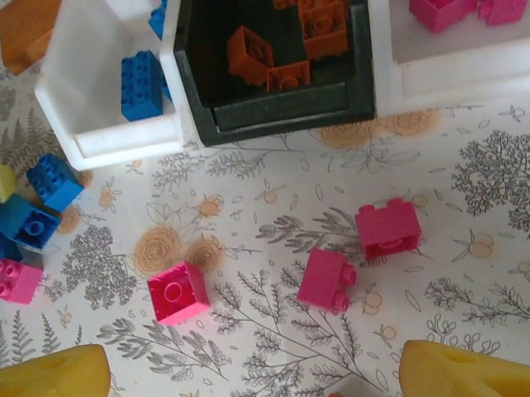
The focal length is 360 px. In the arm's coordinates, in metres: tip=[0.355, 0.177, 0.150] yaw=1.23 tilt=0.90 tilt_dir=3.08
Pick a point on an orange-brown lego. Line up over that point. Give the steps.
Orange-brown lego: at (248, 50)
Spot straight below the gripper: (332, 371)
Offset right in the image ≈ -0.032 m
Offset up in the image ≈ 0.227 m
Image right, in the arm's axes = (cos(yaw), sin(yaw)) = (cos(1.23), sin(1.23)) = (0.334, 0.942)
Image up, in the arm's axes = (-sin(yaw), cos(yaw)) = (-0.942, 0.334)
Move = offset right * image right + offset up * image up = -0.032 * (0.334, 0.942) + 0.227 * (-0.942, 0.334) = (-0.225, 0.046) m
Goal = tip + move = (0.355, 0.177) + (-0.225, 0.046) = (0.130, 0.223) m
Distance to move = sqrt((-0.225)^2 + 0.046^2) = 0.230 m
Lined up already (within 0.02 m)? 0.230 >= 0.02, so no
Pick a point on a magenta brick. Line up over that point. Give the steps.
Magenta brick: at (15, 281)
Spot straight below the gripper: (332, 371)
Offset right in the image ≈ -0.246 m
Offset up in the image ≈ 0.074 m
Image right, in the arm's axes = (cos(yaw), sin(yaw)) = (cos(1.23), sin(1.23)) = (0.334, 0.942)
Image up, in the arm's axes = (-sin(yaw), cos(yaw)) = (-0.942, 0.334)
Move = offset right * image right + offset up * image up = -0.246 * (0.334, 0.942) + 0.074 * (-0.942, 0.334) = (-0.152, -0.207) m
Goal = tip + move = (0.355, 0.177) + (-0.152, -0.207) = (0.203, -0.030) m
Distance to move = sqrt((-0.152)^2 + (-0.207)^2) = 0.257 m
Lined up already (within 0.02 m)? 0.257 >= 0.02, so no
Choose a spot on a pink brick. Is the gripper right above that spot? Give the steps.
Pink brick: at (178, 290)
Spot straight below the gripper: (332, 371)
Offset right in the image ≈ -0.092 m
Offset up in the image ≈ 0.052 m
Image right, in the arm's axes = (cos(yaw), sin(yaw)) = (cos(1.23), sin(1.23)) = (0.334, 0.942)
Image up, in the arm's axes = (-sin(yaw), cos(yaw)) = (-0.942, 0.334)
Move = offset right * image right + offset up * image up = -0.092 * (0.334, 0.942) + 0.052 * (-0.942, 0.334) = (-0.080, -0.069) m
Goal = tip + move = (0.355, 0.177) + (-0.080, -0.069) = (0.275, 0.108) m
Distance to move = sqrt((-0.080)^2 + (-0.069)^2) = 0.106 m
Lined up (within 0.02 m)? 0.106 >= 0.02, so no
